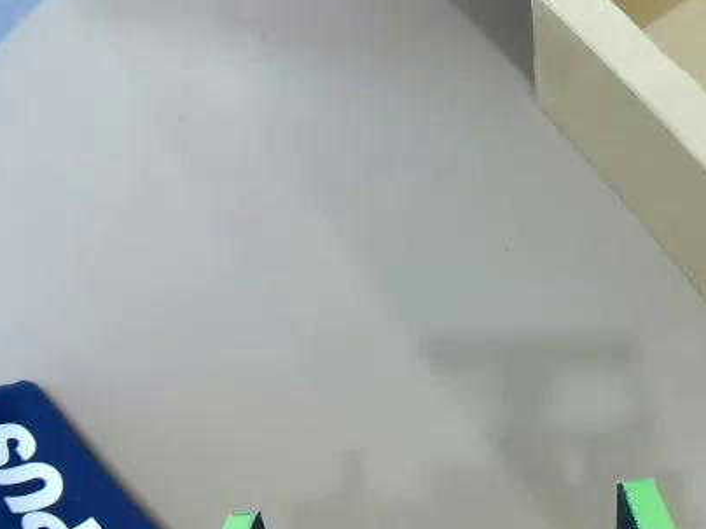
Taking depth into account, what's the distance between the pencil case at pixel (37, 521) and point (455, 254)? 0.206 meters
Could you check if the pencil case at pixel (37, 521) is closer to the camera than 0.1 meters? Reply YES or NO. NO
Compute the norm of the vector from point (83, 213) to point (276, 287). 0.121 meters
Nearer to camera: point (203, 14), or point (179, 379)? Point (179, 379)
distance from camera to point (83, 213)? 0.310 meters
For this image, determine the depth of point (504, 121). 0.258 meters
In this picture, how far from the camera is point (455, 254)? 0.252 meters
Tell me the distance between point (179, 379) and point (203, 14). 0.189 meters
